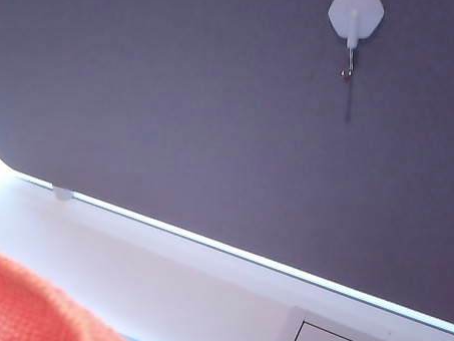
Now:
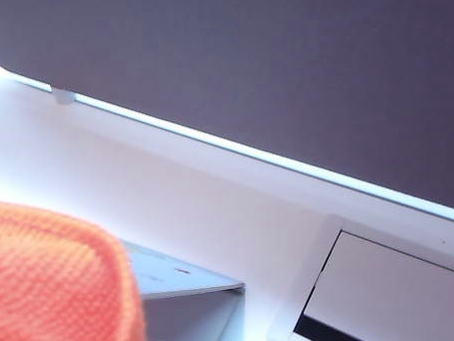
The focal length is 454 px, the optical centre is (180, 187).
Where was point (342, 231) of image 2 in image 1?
[304, 322]
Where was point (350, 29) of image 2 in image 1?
[301, 159]
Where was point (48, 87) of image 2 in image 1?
[50, 185]
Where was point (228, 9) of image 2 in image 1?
[206, 138]
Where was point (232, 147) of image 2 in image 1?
[210, 244]
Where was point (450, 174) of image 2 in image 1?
[390, 275]
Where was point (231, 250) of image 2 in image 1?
[208, 338]
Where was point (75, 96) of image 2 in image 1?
[73, 194]
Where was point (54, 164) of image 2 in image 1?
[52, 256]
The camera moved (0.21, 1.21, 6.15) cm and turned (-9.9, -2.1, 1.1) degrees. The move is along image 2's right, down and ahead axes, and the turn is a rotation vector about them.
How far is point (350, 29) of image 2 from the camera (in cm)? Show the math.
In image 1: (301, 159)
Lens distortion: small
With the camera's turn undone = (301, 159) rotated by (9.9, 2.1, -1.1) degrees = (321, 75)
Disparity in y = 75 - 29 = 46 px
Pixels from centre = 75 - 187 = -112 px
Depth = (focal length · move down - pixels from centre · move ahead) / disparity = (454 · 1.21 - (-112) · 6.15) / 46 = (549.34 - (-688.8)) / 46 = 1238.14 / 46 = 26.9 cm
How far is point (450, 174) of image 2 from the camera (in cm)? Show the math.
In image 1: (390, 275)
Lens distortion: small
With the camera's turn undone = (390, 275) rotated by (9.9, 2.1, -1.1) degrees = (408, 192)
Disparity in x = 408 - 450 = -42 px
Pixels from centre = 408 - 180 = 228 px
Depth = (focal length · move right - pixels from centre · move ahead) / disparity = (454 · 0.21 - 228 · 6.15) / (-42) = (95.34 - 1402.2) / (-42) = -1306.86 / (-42) = 31.1 cm
